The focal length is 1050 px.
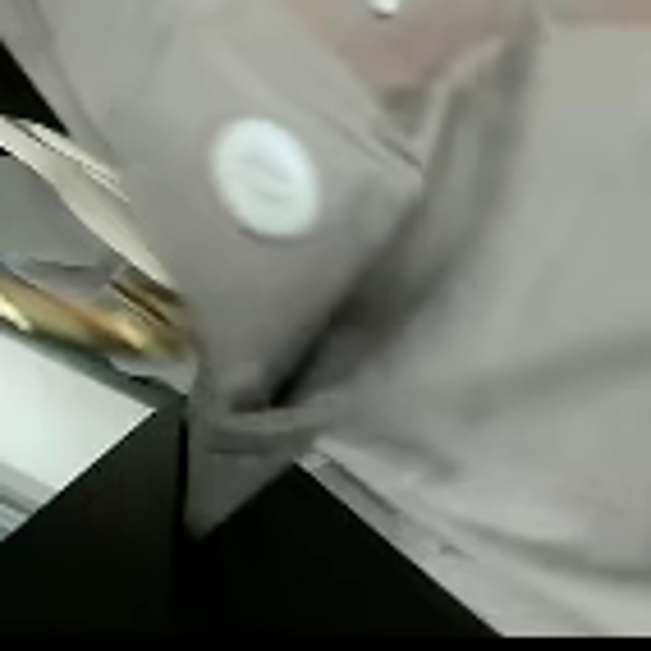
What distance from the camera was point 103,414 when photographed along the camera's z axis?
474 mm

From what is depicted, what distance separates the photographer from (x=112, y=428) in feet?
1.558

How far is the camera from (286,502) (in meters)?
0.121

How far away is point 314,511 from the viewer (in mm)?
118

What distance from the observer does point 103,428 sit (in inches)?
18.75

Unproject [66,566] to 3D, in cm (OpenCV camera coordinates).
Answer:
(-2.8, 2.6, 11.0)

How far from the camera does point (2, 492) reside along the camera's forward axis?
1.640 ft

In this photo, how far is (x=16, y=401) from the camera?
1.595ft

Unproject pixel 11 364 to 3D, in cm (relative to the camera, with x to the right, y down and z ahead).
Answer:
(-14.7, 1.9, 48.2)

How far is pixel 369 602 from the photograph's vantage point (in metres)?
0.099

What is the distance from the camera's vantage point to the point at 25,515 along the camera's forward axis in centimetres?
50.0

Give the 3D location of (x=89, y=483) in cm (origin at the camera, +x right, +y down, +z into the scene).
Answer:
(-3.0, 2.0, 13.2)
